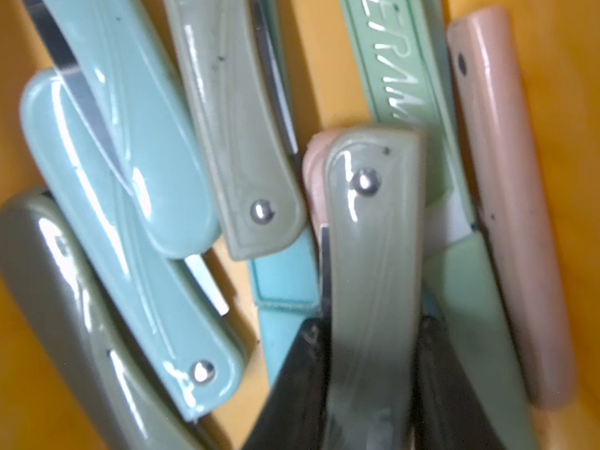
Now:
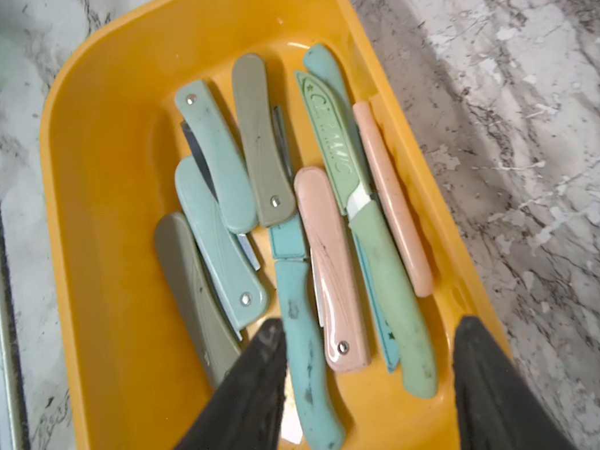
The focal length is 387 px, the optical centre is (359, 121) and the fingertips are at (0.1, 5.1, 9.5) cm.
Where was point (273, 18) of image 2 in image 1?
out of view
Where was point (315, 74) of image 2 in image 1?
out of view
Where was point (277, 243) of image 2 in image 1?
[263, 280]
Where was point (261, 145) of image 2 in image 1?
[228, 77]
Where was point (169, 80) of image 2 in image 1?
out of view
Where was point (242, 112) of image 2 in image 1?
out of view
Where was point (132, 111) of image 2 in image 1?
out of view
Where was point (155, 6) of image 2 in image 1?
out of view
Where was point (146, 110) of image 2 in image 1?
out of view
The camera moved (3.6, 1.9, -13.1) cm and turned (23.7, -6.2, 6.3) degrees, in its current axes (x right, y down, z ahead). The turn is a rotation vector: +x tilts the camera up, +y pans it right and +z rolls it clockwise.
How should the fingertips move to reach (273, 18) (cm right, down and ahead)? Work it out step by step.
In image 1: out of view, so can't triangulate
Depth ≈ 24.0 cm
Right of the camera ≈ -5.3 cm
Down from the camera ≈ -6.0 cm
From the fingertips = (right, down, depth) - fingertips = (-5.3, -6.0, 24.0) - (0.1, 5.1, 9.5) = (-5.4, -11.1, 14.5) cm
Is that point where the fingertips would close? no
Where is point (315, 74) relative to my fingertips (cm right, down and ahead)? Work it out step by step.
In image 1: out of view, so can't triangulate
Depth ≈ 23.9 cm
Right of the camera ≈ -2.7 cm
Down from the camera ≈ -2.7 cm
From the fingertips = (right, down, depth) - fingertips = (-2.7, -2.7, 23.9) - (0.1, 5.1, 9.5) = (-2.8, -7.8, 14.4) cm
Is that point where the fingertips would close? no
